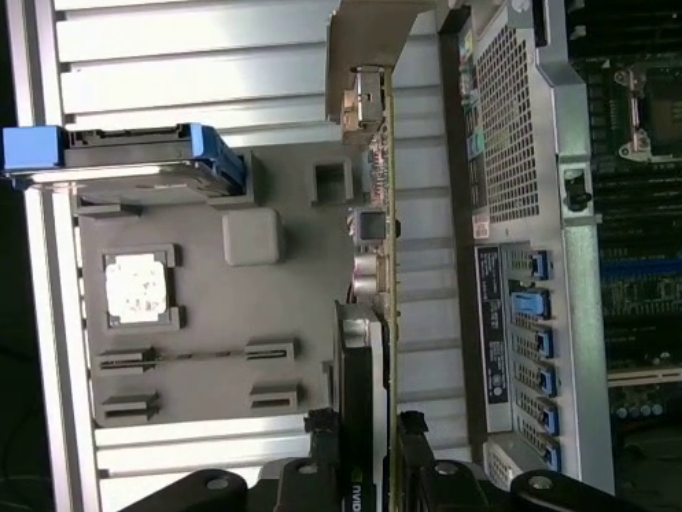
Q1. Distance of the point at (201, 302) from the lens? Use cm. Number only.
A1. 41.5

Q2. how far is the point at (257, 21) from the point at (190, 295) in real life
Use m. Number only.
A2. 0.219

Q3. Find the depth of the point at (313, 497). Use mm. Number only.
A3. 94

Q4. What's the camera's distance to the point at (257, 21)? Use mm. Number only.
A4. 420

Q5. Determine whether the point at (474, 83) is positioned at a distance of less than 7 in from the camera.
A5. No.

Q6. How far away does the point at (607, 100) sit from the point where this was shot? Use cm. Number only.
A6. 40.7

